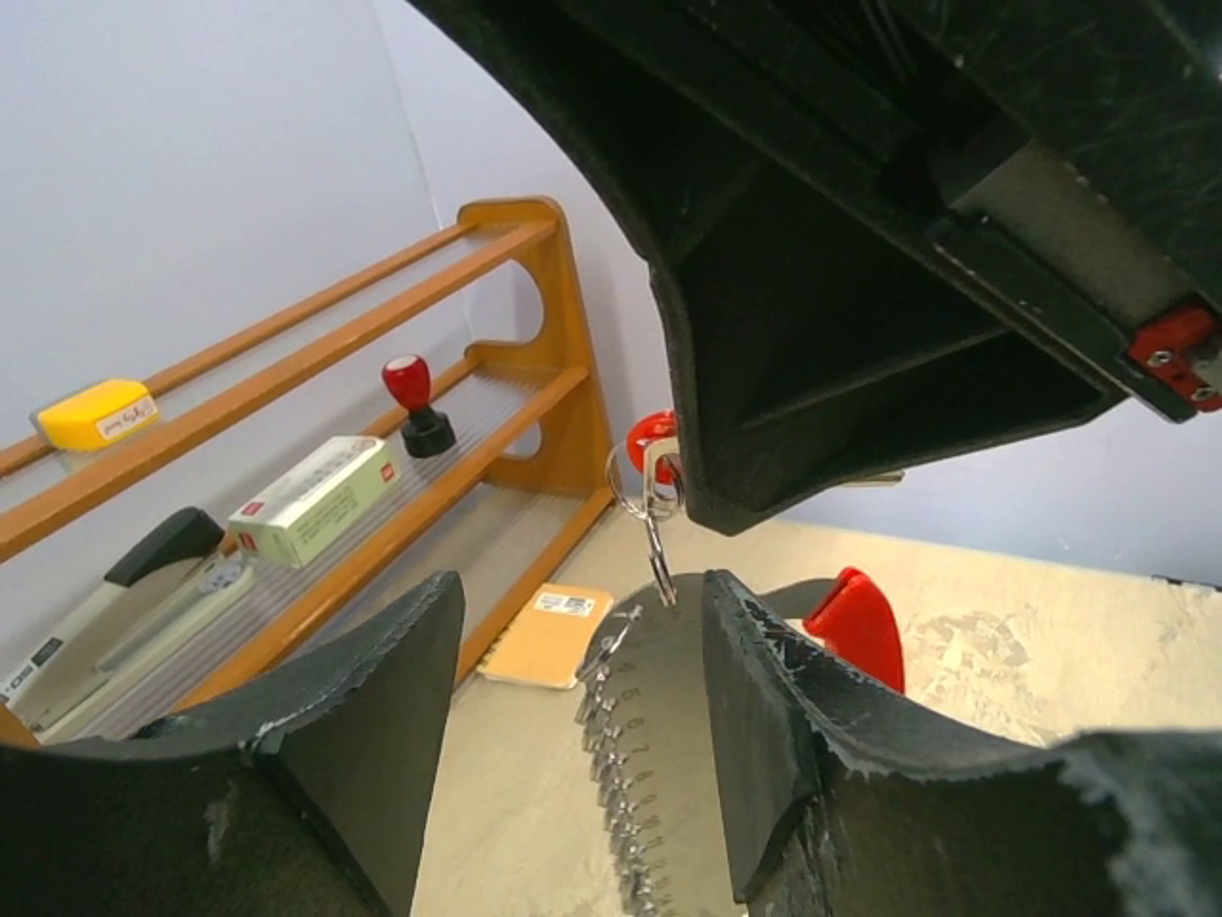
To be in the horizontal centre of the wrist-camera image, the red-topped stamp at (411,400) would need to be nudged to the right.
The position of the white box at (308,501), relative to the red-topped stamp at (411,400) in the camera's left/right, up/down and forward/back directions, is 47 mm left, 75 mm down and 82 mm back.
